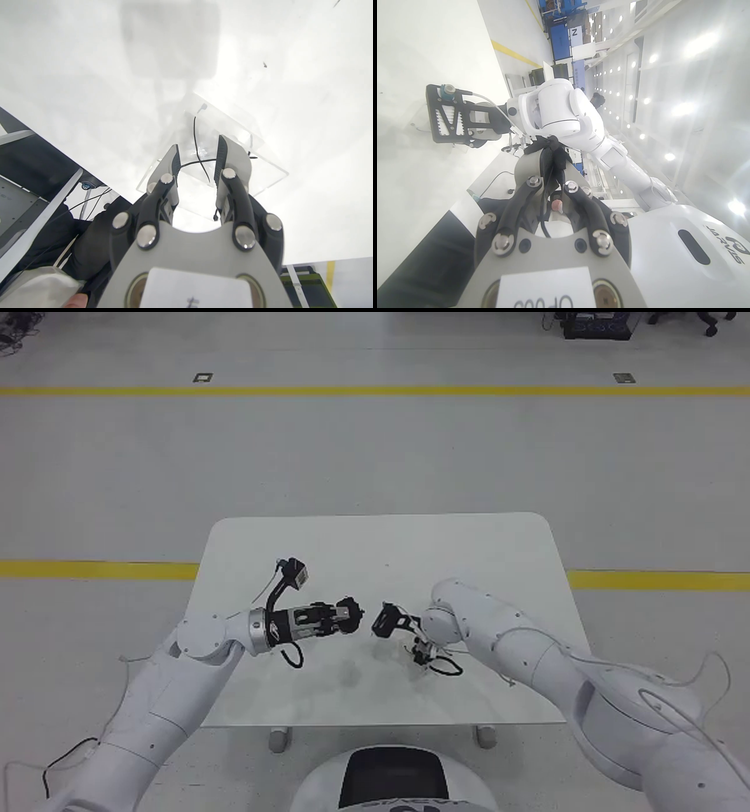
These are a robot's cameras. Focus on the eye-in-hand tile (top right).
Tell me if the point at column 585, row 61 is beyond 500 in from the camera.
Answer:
no
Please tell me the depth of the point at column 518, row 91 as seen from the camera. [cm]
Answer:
211.8 cm
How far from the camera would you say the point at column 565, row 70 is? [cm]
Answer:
292.5 cm
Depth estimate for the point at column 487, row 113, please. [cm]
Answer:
24.1 cm
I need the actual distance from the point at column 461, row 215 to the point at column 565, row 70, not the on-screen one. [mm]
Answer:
3219 mm
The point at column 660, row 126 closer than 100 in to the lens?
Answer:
no
